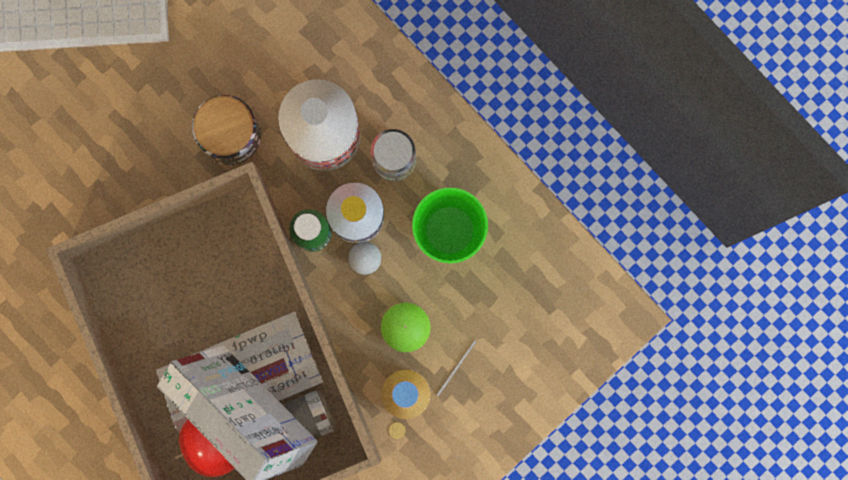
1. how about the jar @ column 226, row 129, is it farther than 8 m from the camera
no
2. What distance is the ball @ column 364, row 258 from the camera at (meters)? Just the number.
3.47
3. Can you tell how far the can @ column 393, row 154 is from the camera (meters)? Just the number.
3.39
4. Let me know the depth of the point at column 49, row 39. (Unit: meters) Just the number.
3.51
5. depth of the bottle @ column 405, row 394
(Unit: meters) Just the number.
3.34
